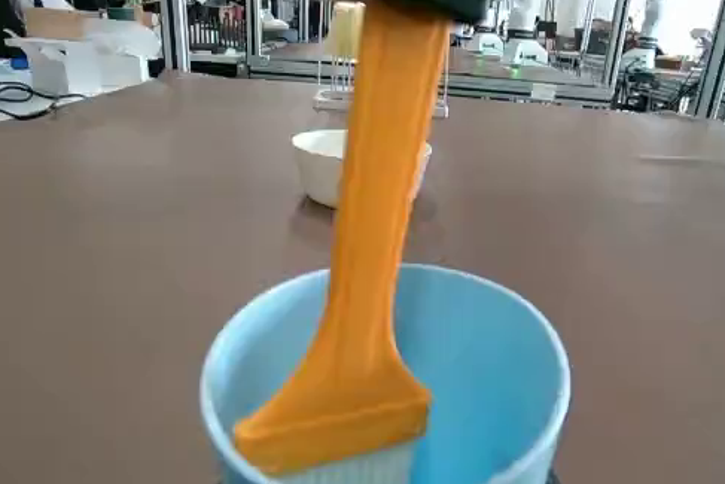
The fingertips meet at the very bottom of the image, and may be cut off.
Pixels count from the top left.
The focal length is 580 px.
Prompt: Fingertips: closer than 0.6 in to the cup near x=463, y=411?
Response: no

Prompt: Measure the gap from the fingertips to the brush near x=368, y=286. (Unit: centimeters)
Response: 7.6 cm

